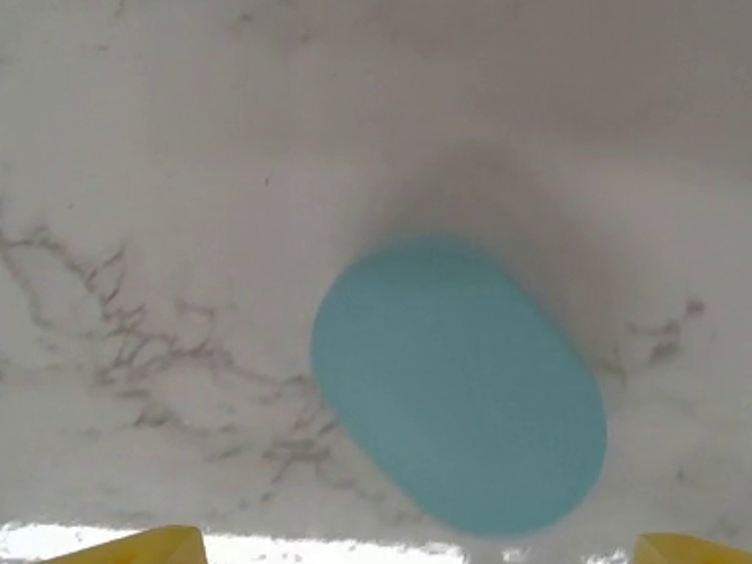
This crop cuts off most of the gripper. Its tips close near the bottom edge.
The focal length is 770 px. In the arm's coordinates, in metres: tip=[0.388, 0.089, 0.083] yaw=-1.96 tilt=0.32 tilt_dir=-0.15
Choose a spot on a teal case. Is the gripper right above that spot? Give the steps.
Teal case: pixel (459, 386)
Spot straight below the gripper: (444, 431)
Error right in the image ≈ 0.002 m
Error up in the image ≈ 0.008 m
Image right, in the arm's axes = (cos(yaw), sin(yaw)) = (cos(-1.96), sin(-1.96)) = (-0.379, -0.925)
Image up, in the arm's axes = (-sin(yaw), cos(yaw)) = (0.925, -0.379)
Move = error right * image right + error up * image up = 0.002 * (-0.379, -0.925) + 0.008 * (0.925, -0.379) = (0.007, -0.005) m
Goal = tip + move = (0.388, 0.089) + (0.007, -0.005) = (0.395, 0.084) m
Length of the move = sqrt(0.007^2 + (-0.005)^2) = 0.009 m
Lined up (within 0.02 m)? 0.009 < 0.02, so yes
